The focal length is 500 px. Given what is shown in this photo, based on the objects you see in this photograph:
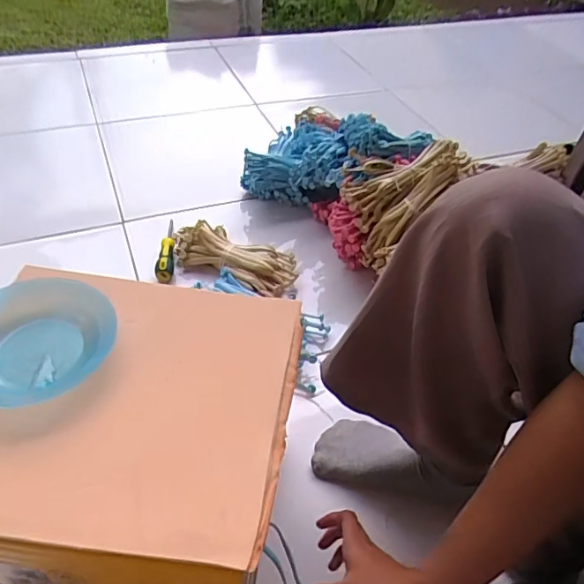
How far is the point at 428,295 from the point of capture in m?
0.388

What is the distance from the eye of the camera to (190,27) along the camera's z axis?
1.624m

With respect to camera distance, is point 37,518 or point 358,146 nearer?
point 37,518

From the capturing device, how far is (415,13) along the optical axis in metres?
2.542

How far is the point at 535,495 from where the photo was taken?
0.352 meters

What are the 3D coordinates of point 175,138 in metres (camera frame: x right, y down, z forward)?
(-0.290, -0.380, 1.242)

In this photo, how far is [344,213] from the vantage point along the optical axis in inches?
31.14

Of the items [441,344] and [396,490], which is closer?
[441,344]

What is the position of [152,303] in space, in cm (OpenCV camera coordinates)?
(-12.7, 1.0, 45.5)

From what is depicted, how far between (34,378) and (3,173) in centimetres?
108.0

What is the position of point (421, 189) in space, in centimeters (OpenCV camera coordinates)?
(19.4, -15.4, 75.0)

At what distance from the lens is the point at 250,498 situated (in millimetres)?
350

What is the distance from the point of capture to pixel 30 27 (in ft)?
6.336

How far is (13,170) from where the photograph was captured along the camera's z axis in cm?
125.5

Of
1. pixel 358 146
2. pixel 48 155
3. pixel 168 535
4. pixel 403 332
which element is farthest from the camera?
pixel 48 155

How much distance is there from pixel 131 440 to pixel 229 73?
1365 millimetres

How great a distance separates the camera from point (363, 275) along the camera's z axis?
0.838 meters

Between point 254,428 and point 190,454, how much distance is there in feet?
0.169

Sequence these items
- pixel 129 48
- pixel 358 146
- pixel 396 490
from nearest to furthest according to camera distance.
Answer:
pixel 396 490 → pixel 358 146 → pixel 129 48

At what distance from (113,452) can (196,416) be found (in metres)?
0.066

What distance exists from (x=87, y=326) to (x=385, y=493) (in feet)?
1.274

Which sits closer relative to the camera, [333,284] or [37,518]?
[37,518]

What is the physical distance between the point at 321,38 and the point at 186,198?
660mm
